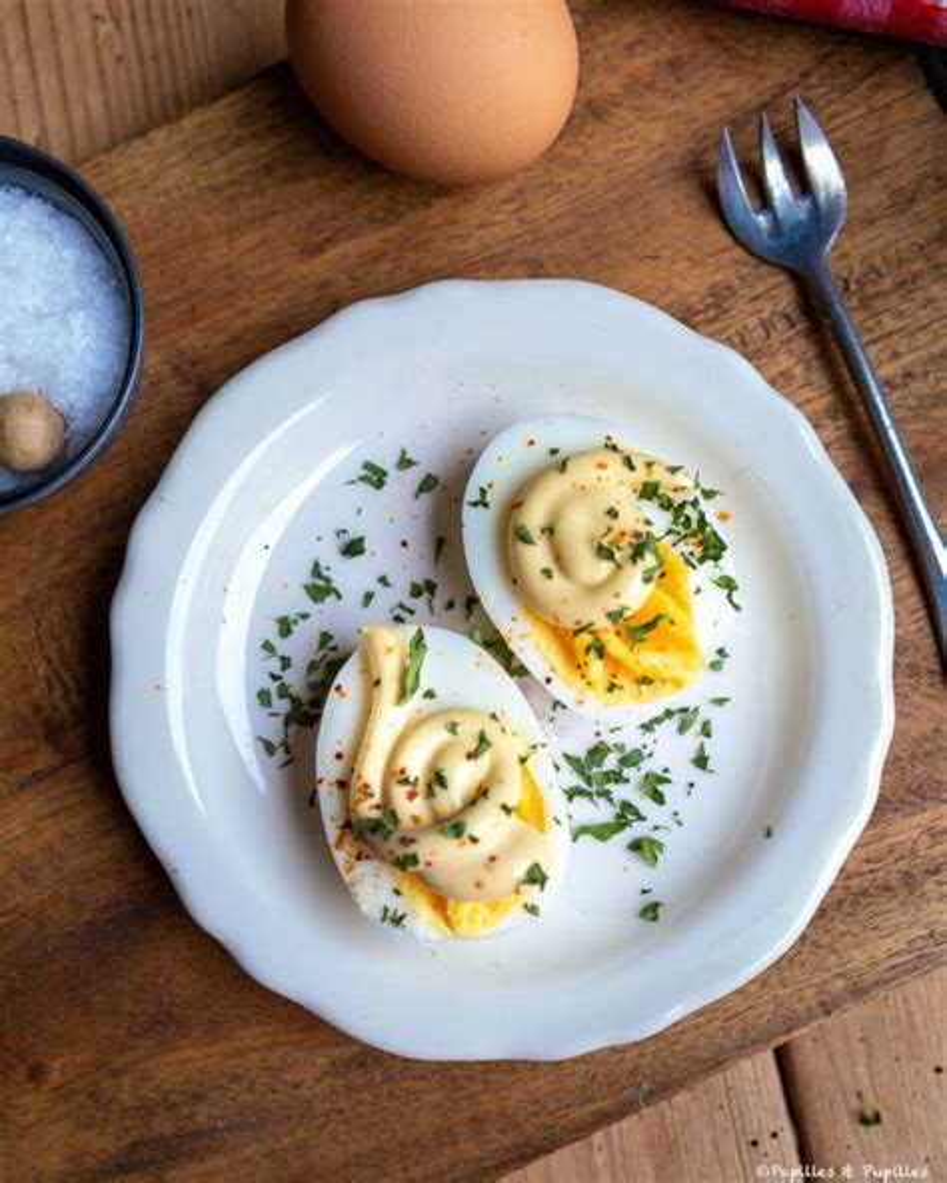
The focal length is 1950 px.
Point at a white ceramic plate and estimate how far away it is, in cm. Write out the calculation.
Location: (298, 508)
Edges: (166, 472), (838, 868)
Size in the image = sqrt((838 - 166)**2 + (868 - 472)**2) = 780 px
Physical size ~ 16.5 cm
Distance from the camera = focal length * physical size / size in the image = 1950 * 16.5 / 780 = 41.2 cm
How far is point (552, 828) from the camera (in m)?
0.39
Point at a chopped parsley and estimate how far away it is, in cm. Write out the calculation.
Location: (414, 666)
Edges: (402, 704), (420, 630)
Size in the image = sqrt((420 - 402)**2 + (704 - 630)**2) = 76 px
Physical size ~ 1.5 cm
Distance from the camera = focal length * physical size / size in the image = 1950 * 1.5 / 76 = 38.5 cm
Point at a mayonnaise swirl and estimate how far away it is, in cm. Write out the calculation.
Location: (440, 788)
Edges: (362, 634), (504, 896)
Size in the image = sqrt((504 - 362)**2 + (896 - 634)**2) = 298 px
Physical size ~ 5.9 cm
Distance from the camera = focal length * physical size / size in the image = 1950 * 5.9 / 298 = 38.6 cm
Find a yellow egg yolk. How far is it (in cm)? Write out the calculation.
Location: (632, 646)
Edges: (558, 676), (692, 618)
Size in the image = sqrt((692 - 558)**2 + (676 - 618)**2) = 146 px
Physical size ~ 3.0 cm
Distance from the camera = focal length * physical size / size in the image = 1950 * 3.0 / 146 = 40.1 cm
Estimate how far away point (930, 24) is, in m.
0.42
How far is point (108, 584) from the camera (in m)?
0.42
